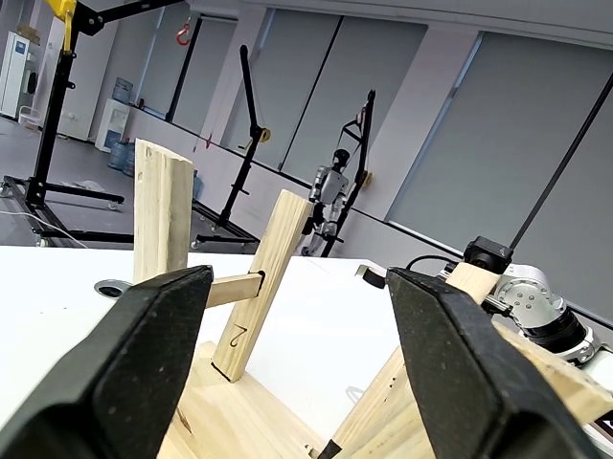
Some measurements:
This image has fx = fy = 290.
estimated depth of the point at x=302, y=214 = 0.27 metres
farther item, the point at x=81, y=325 vs the point at x=424, y=285 = The point at x=81, y=325
point-to-point distance the point at x=590, y=368–the point at x=81, y=325 = 0.61 metres
the point at x=57, y=306 z distance from camera = 0.35 metres
